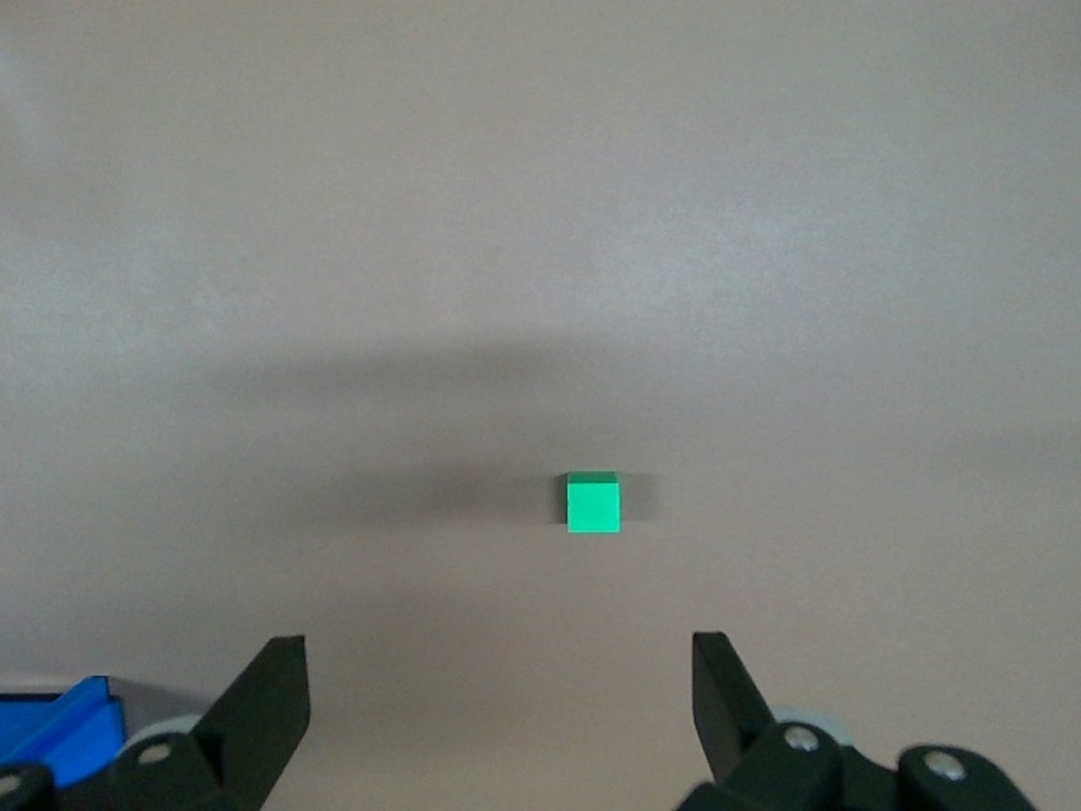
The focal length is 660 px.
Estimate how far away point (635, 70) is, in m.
0.436
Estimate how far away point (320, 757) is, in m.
0.528
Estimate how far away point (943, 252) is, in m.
0.439
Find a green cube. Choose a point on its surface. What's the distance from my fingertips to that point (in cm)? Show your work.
Where the fingertips would meet: at (501, 646), depth ≈ 16.4 cm
Green cube: at (592, 490), depth ≈ 44.9 cm
Forward = object depth - fingertip depth = 44.9 - 16.4 = 28.5 cm
Right of the fingertips ≈ 4.3 cm
Down from the fingertips ≈ -0.3 cm
Straight-line distance = √(forward² + right² + down²) = √(28.5² + 4.3² + (-0.3)²) = 28.8 cm
